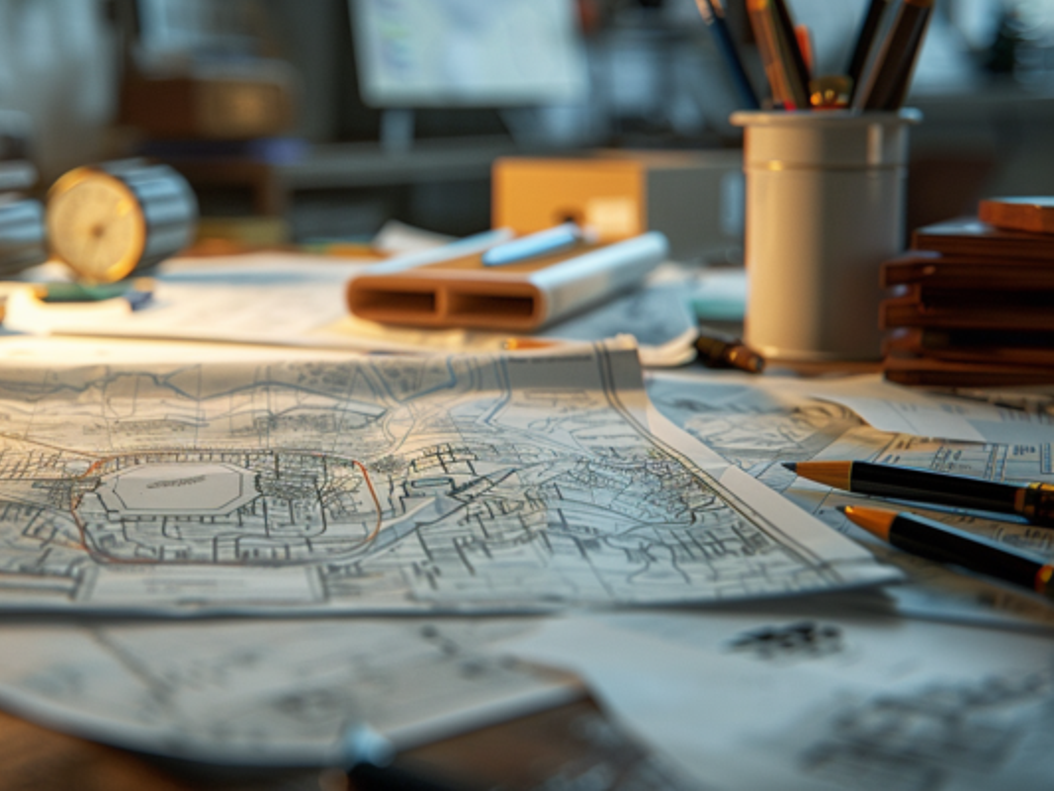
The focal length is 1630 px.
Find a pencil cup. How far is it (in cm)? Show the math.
Location: (821, 228)
Opposite edges: (807, 358), (833, 111)
Apparent size = sqrt((833 - 807)^2 + (358 - 111)^2) = 248 px
True size ≈ 11.3 cm
Depth = focal length * true size / apparent size = 1630 * 11.3 / 248 = 74.3 cm
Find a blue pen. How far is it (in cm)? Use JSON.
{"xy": [722, 34], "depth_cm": 77.3}
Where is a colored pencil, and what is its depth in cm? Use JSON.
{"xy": [786, 34], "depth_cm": 73.5}
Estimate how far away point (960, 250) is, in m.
0.698
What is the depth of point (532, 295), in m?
0.799
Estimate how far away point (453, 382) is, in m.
0.672
